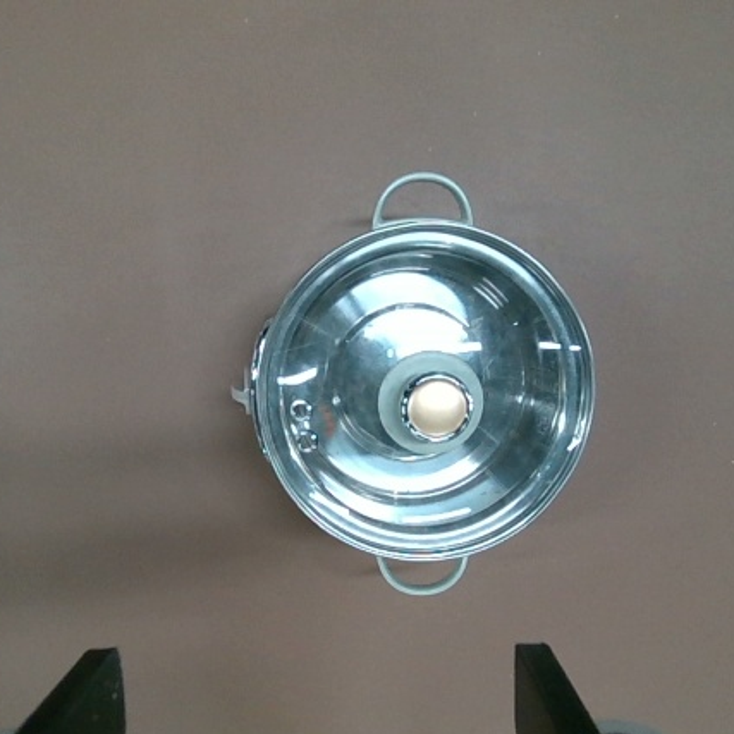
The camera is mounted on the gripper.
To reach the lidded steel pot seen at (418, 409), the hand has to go right.
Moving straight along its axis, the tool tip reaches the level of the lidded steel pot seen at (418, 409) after 264 millimetres.
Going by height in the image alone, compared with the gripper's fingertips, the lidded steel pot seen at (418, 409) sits higher.
